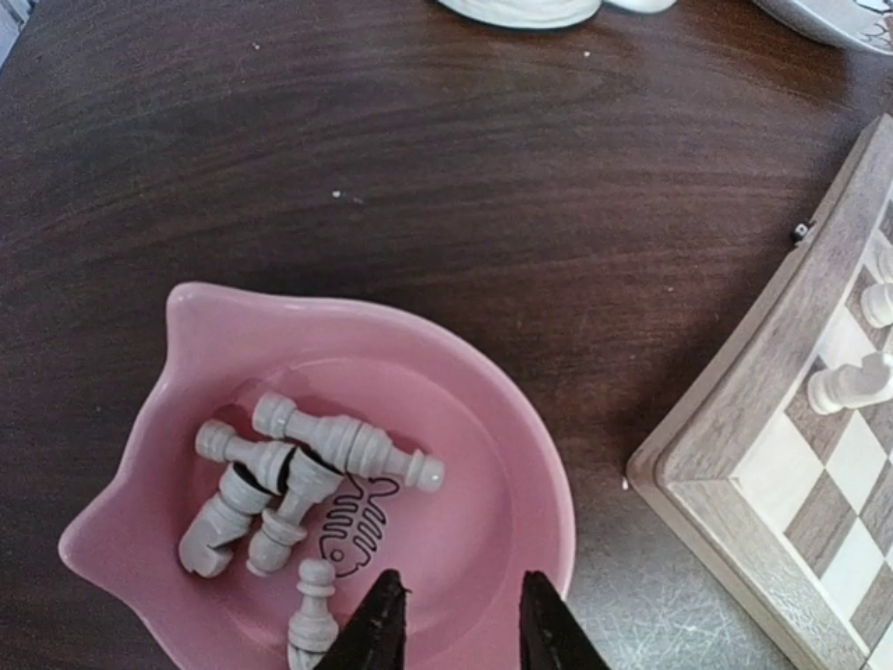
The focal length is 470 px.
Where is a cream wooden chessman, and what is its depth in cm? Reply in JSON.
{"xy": [349, 443], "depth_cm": 12.8}
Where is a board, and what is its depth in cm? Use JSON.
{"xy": [776, 489], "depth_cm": 13.0}
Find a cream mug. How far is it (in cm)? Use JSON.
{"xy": [509, 17], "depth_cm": 18.8}
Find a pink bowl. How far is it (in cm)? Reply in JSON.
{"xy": [377, 363], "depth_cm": 14.2}
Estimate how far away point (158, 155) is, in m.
0.175
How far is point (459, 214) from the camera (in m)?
0.173
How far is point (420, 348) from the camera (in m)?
0.127
